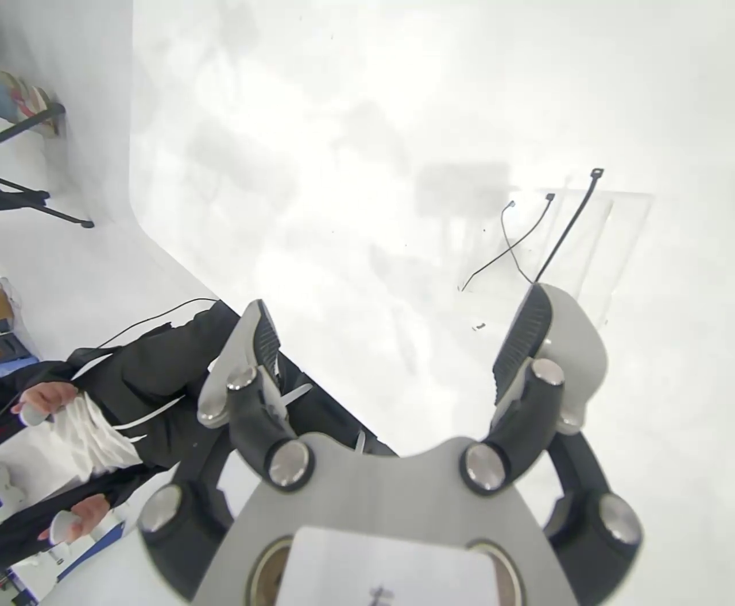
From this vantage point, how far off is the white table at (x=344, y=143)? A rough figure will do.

roughly 23 centimeters

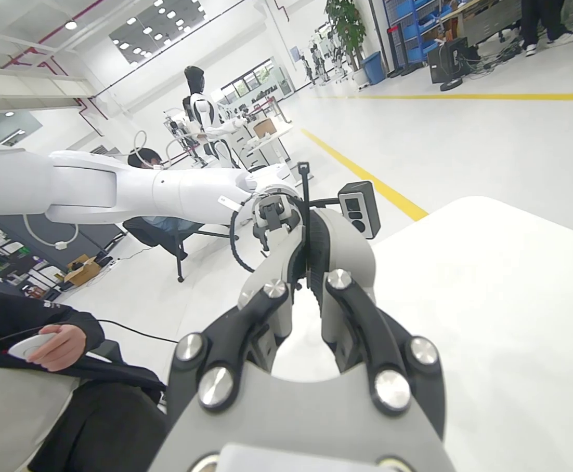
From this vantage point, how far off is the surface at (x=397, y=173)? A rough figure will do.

roughly 189 centimeters

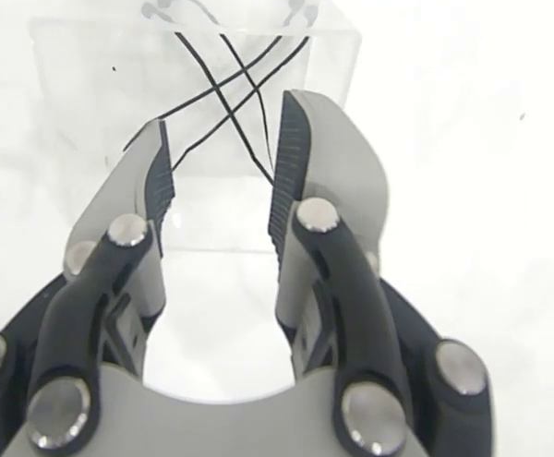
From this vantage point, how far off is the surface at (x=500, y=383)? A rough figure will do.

roughly 36 centimeters

